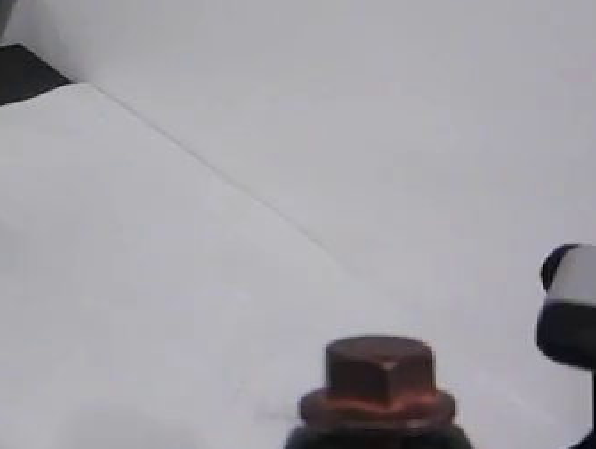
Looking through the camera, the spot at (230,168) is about 78.3 centimetres away.
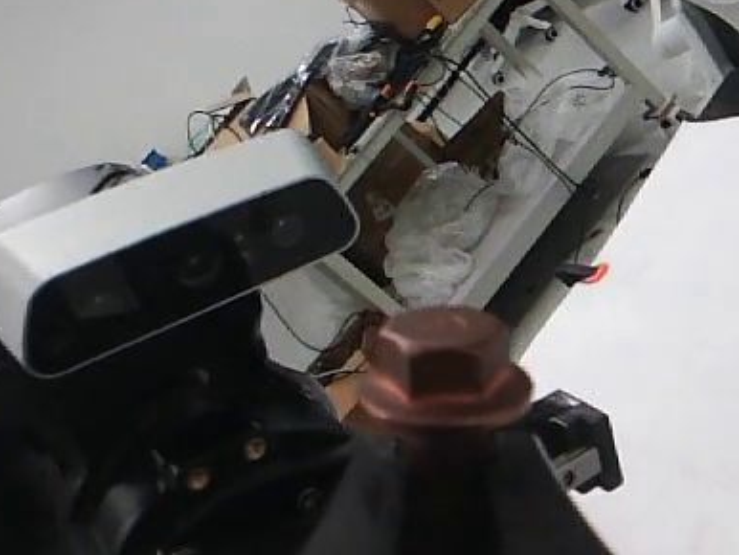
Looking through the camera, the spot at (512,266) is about 263.4 centimetres away.
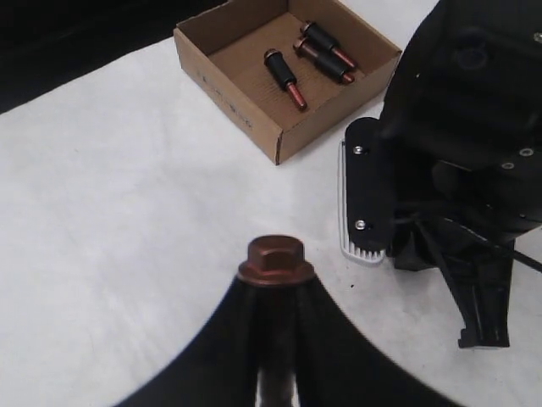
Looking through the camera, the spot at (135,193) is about 36.3 centimetres away.
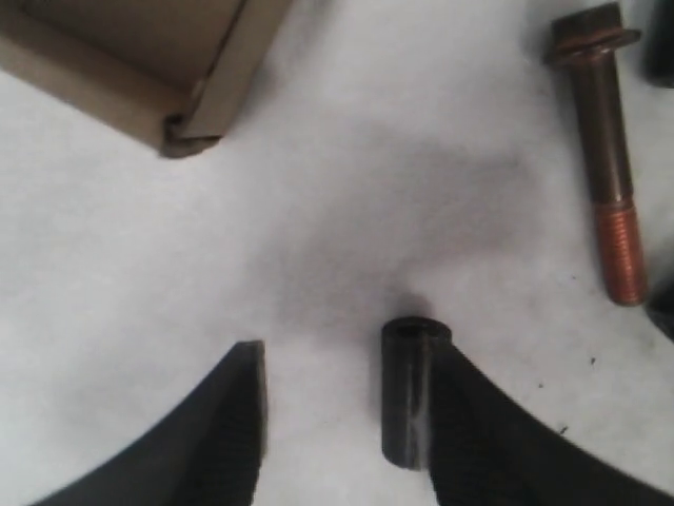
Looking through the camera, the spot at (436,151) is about 14.5 centimetres away.
